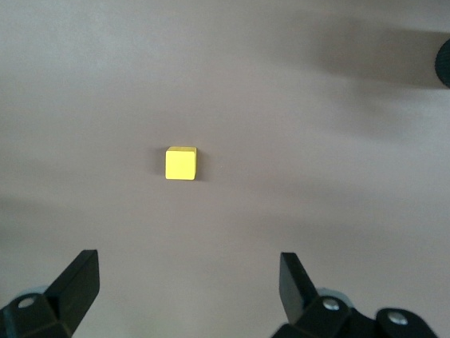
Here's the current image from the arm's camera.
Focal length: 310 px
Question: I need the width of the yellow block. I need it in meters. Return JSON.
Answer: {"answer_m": 0.050}

